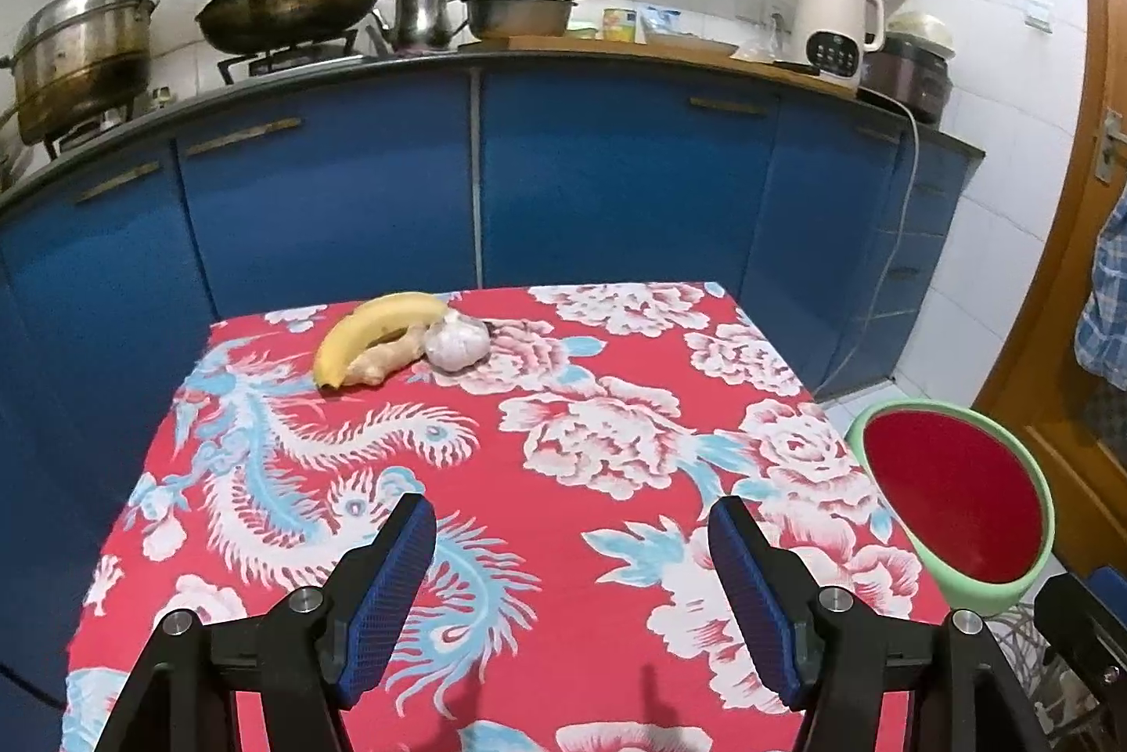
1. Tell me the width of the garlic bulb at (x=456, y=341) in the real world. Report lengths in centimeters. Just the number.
5.3
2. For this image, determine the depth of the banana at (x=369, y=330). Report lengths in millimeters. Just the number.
387
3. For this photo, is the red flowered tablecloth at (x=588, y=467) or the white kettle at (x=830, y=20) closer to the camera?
red flowered tablecloth
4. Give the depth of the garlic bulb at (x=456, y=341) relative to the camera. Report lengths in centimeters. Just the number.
36.9
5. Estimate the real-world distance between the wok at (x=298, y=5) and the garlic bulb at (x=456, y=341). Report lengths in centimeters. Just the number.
56.5
